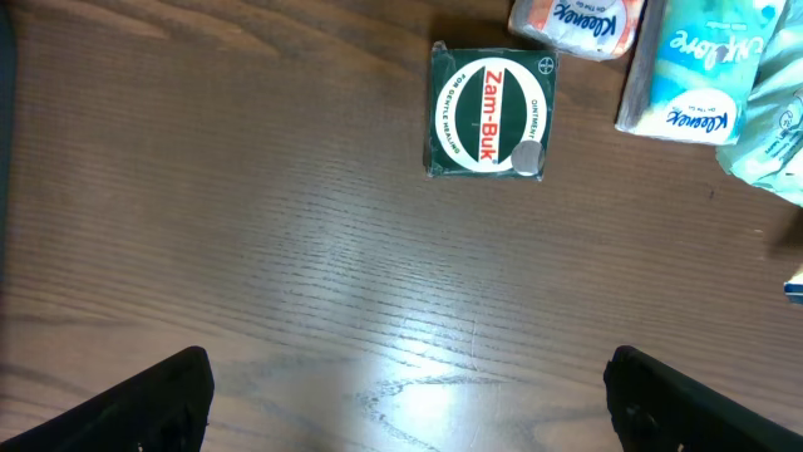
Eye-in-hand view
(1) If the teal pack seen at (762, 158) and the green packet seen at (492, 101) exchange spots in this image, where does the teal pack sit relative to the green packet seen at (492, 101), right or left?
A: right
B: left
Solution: B
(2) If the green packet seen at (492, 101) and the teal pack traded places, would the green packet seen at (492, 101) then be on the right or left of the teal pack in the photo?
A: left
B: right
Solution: B
